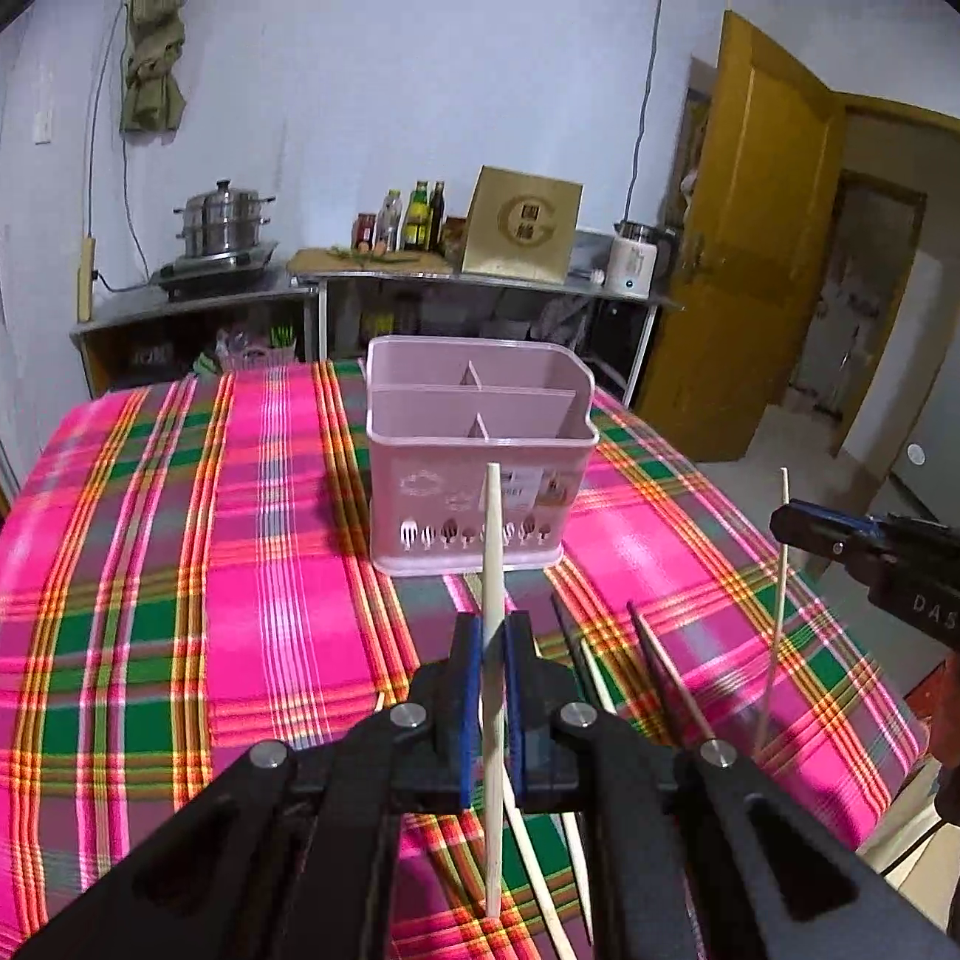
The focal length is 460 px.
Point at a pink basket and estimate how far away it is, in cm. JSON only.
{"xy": [423, 451], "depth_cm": 26.0}
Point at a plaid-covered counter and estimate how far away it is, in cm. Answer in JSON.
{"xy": [128, 591], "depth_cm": 25.4}
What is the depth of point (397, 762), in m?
0.070
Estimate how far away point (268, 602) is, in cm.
27.7
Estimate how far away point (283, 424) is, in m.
0.448
